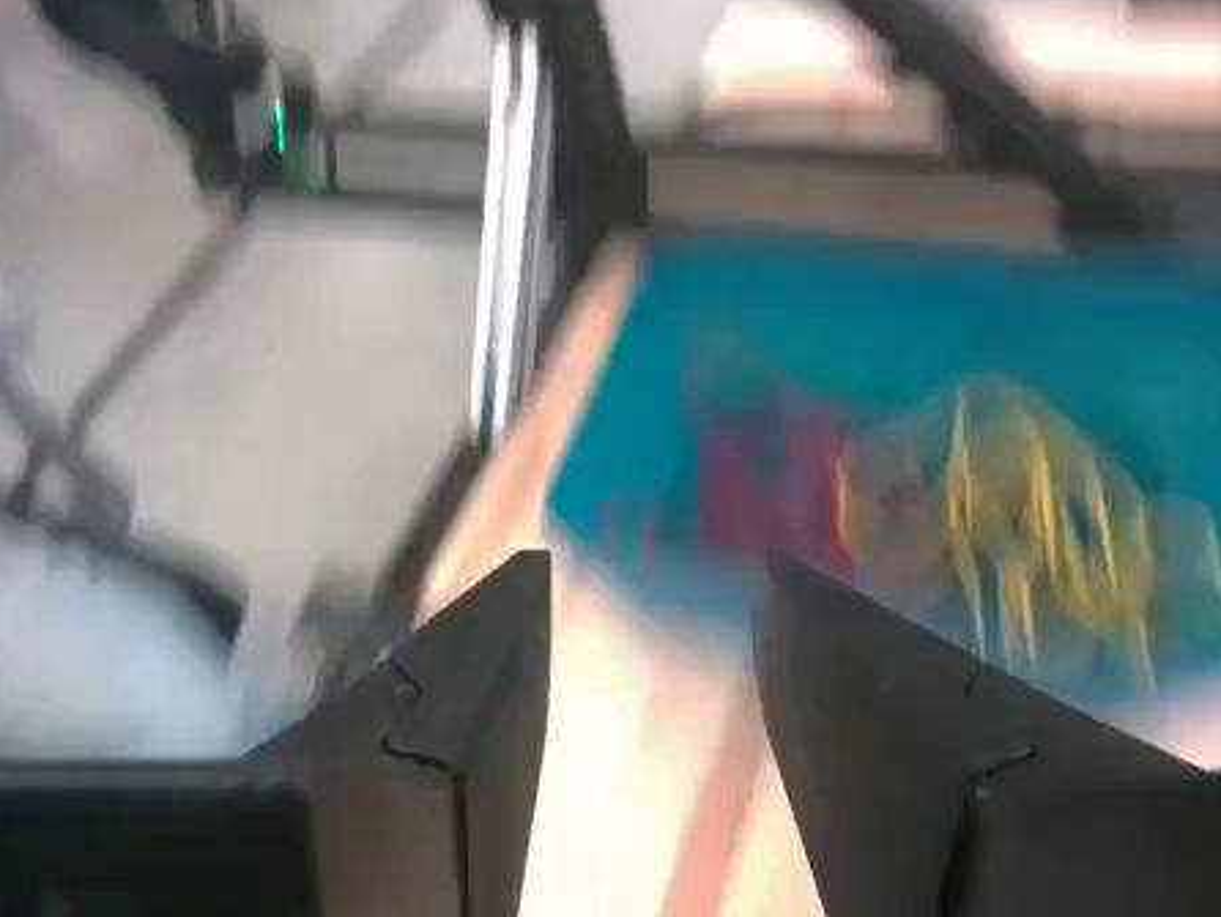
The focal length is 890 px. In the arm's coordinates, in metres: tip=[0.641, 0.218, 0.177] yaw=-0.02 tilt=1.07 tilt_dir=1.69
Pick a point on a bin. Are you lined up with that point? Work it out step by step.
Bin: pixel (1186, 368)
Where the gripper would land if lowered straight down: (764, 905)
Gap right in the picture ≈ 0.137 m
Gap up in the picture ≈ 0.116 m
Picture right, in the arm's axes = (cos(yaw), sin(yaw)) = (cos(-0.02), sin(-0.02)) = (1.000, -0.020)
Picture up, in the arm's axes = (-sin(yaw), cos(yaw)) = (0.020, 1.000)
Move = gap right × picture right + gap up × picture up = 0.137 × (1.000, -0.020) + 0.116 × (0.020, 1.000) = (0.139, 0.113) m
New position = tip + move = (0.641, 0.218) + (0.139, 0.113) = (0.780, 0.331) m
Distance to move = √(0.139² + 0.113²) = 0.179 m
Lined up (within 0.02 m)? 0.179 ≥ 0.02, so no
